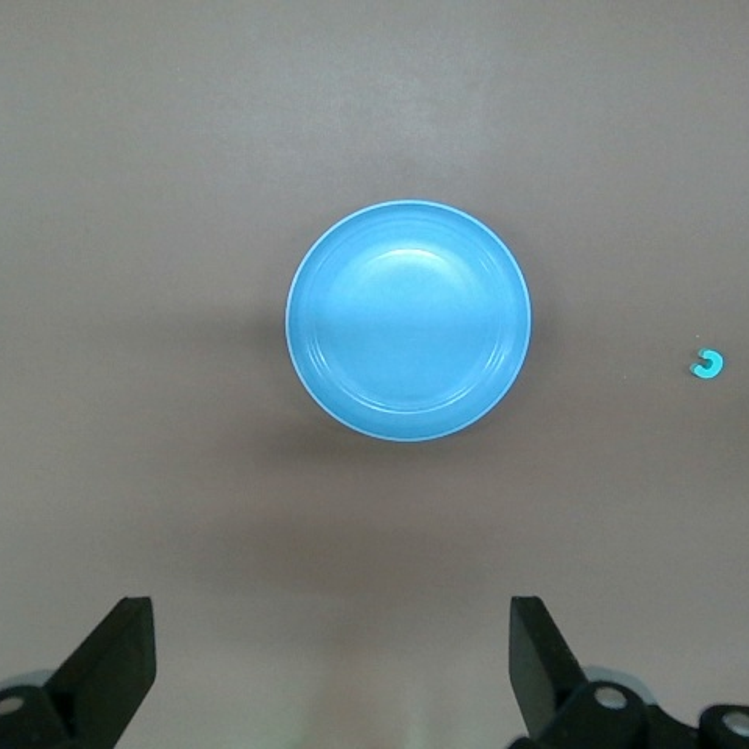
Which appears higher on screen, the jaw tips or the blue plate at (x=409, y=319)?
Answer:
the blue plate at (x=409, y=319)
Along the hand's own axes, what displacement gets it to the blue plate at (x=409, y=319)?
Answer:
right 0.041 m; up 0.084 m; forward 0.350 m
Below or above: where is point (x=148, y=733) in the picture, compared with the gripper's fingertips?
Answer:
below
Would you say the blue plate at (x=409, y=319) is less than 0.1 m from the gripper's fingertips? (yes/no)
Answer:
no
